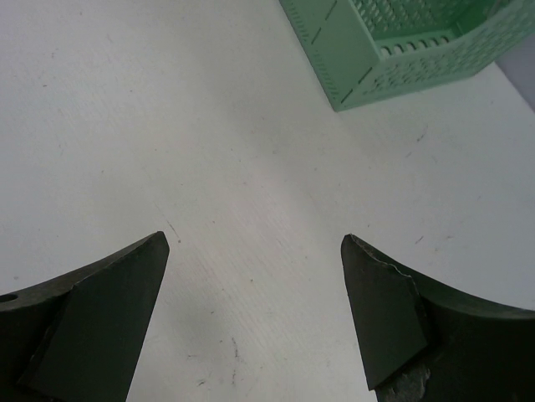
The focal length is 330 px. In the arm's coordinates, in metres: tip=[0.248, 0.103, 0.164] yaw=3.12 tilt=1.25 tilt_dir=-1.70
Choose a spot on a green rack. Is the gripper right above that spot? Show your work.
Green rack: at (372, 50)
Going straight down, the gripper lands at: (207, 281)
Error right in the image ≈ 0.126 m
Error up in the image ≈ 0.206 m
Image right, in the arm's axes = (cos(yaw), sin(yaw)) = (cos(3.12), sin(3.12)) = (-1.000, 0.022)
Image up, in the arm's axes = (-sin(yaw), cos(yaw)) = (-0.022, -1.000)
Move = error right × image right + error up × image up = 0.126 × (-1.000, 0.022) + 0.206 × (-0.022, -1.000) = (-0.131, -0.203) m
Goal = tip + move = (0.248, 0.103) + (-0.131, -0.203) = (0.117, -0.100) m
Length of the move = √((-0.131)² + (-0.203)²) = 0.242 m
Lined up (within 0.02 m)? 0.242 ≥ 0.02, so no
